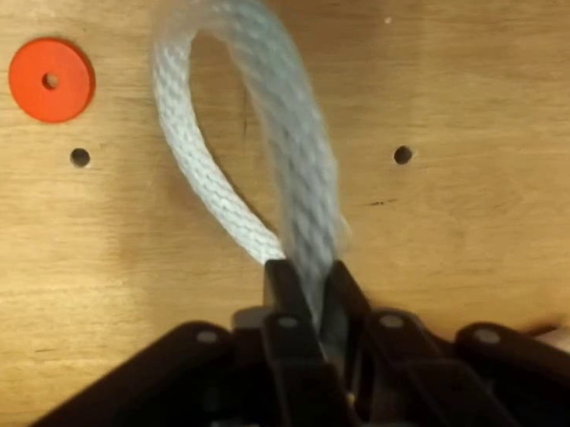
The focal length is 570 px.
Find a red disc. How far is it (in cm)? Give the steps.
Pixel: (53, 83)
Opposite edges: (9, 80), (94, 80)
Apparent size = 94 − 9 = 85 px
Physical size ≈ 3.8 cm
Distance = focal length × physical size ÷ apparent size = 570 × 3.8 ÷ 85 = 25.5 cm
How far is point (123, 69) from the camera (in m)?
0.262
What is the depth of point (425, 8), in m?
0.257
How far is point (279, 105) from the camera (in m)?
0.143
